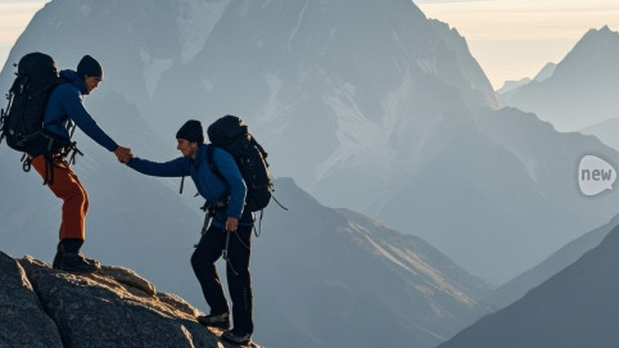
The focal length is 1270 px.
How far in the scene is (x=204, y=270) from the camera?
2663 cm

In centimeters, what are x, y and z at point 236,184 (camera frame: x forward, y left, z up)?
(2551, 146, -21)

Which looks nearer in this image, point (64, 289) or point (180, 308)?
point (64, 289)

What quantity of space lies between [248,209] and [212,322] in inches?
108

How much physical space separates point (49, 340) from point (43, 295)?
5.37ft

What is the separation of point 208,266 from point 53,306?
349cm

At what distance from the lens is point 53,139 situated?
26.4m

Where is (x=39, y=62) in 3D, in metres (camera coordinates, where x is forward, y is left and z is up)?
(26.55, 5.63, 2.33)

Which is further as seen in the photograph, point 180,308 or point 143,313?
point 180,308

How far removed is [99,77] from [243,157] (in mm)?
3885

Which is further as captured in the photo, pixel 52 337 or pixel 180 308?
pixel 180 308

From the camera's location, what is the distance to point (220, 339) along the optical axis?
2677cm

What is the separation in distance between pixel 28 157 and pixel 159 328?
476cm

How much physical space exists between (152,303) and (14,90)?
211 inches

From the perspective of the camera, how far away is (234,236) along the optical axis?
2631cm

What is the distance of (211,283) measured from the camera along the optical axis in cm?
2689

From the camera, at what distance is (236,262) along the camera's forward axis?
26.3 m

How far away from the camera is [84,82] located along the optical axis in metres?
26.9

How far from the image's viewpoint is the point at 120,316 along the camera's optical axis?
24.9m

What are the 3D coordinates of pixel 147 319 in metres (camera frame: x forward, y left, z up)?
(25.10, 3.21, -2.87)

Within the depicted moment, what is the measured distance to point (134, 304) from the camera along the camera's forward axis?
2547 cm
